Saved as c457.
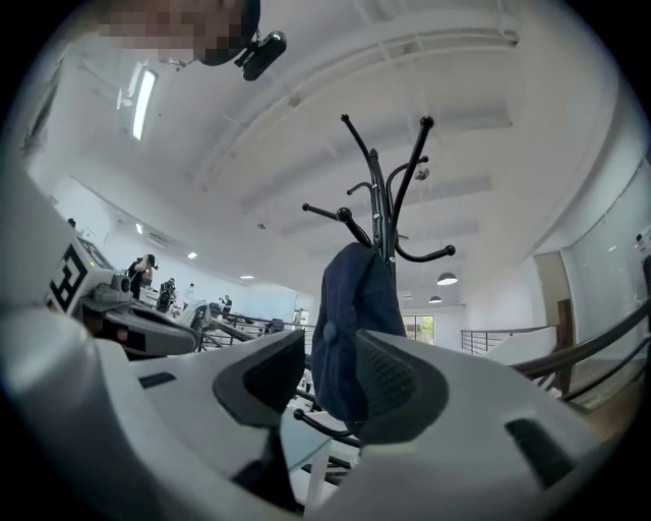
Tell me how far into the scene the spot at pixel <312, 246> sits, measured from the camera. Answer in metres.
5.3 meters
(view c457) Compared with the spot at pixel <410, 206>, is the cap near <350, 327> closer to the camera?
yes
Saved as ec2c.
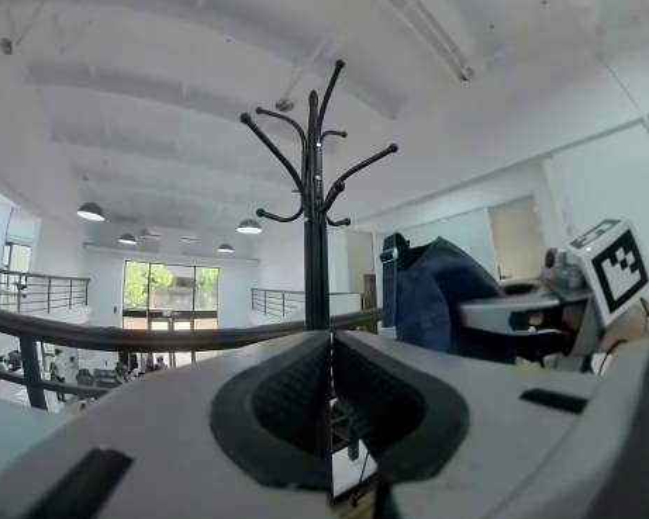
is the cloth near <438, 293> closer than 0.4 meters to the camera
yes
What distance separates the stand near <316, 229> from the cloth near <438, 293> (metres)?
0.3 meters
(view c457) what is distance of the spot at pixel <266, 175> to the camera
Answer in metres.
2.8 meters
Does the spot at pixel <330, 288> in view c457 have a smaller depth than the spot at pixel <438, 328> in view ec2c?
yes
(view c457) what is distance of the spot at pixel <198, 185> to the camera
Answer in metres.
2.7 meters
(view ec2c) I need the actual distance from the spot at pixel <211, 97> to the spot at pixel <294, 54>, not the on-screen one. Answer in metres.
1.4 meters
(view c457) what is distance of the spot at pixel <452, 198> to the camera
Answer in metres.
2.6 meters
